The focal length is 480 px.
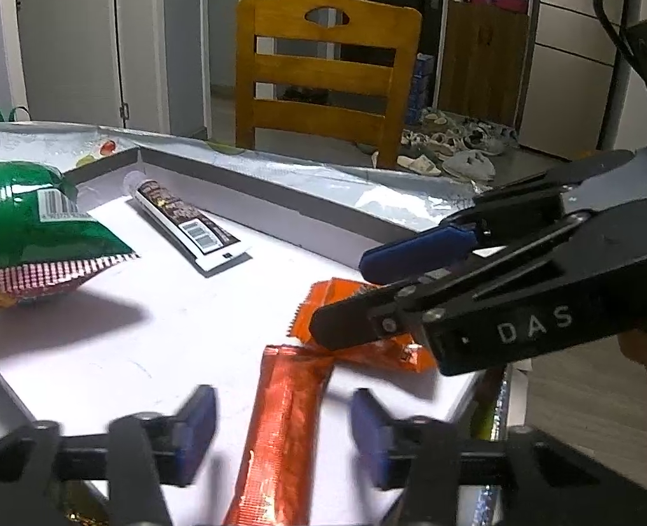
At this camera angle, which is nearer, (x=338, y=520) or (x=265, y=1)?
(x=338, y=520)

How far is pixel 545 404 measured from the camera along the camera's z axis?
1275 millimetres

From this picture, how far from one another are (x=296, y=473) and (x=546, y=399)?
1.380m

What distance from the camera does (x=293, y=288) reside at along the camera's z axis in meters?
0.266

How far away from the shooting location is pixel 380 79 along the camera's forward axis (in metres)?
0.994

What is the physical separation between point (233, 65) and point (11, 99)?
1.973 metres

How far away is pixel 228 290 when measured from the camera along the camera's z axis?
0.856ft

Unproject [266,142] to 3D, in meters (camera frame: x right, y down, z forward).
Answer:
(-0.317, -0.685, 2.620)

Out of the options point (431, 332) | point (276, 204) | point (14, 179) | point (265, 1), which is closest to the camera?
point (431, 332)

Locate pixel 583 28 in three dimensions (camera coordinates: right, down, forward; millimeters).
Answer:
(1715, -1521, 2474)

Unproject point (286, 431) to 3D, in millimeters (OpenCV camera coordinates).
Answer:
(-13, 61, 165)

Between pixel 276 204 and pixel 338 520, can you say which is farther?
pixel 276 204

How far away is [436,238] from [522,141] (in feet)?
10.652

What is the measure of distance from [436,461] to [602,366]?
167.3cm

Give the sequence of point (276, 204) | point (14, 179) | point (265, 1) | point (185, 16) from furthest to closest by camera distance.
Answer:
point (185, 16) > point (265, 1) > point (276, 204) > point (14, 179)

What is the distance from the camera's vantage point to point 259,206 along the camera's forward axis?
306 millimetres

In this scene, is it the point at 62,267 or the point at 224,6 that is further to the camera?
the point at 224,6

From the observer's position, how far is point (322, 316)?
18.9 centimetres

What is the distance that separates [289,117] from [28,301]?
36.65 inches

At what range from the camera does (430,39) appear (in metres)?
3.432

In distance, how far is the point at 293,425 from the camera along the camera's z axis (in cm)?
16.8

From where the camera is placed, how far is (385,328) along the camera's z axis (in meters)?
0.167

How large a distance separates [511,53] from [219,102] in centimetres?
213.8
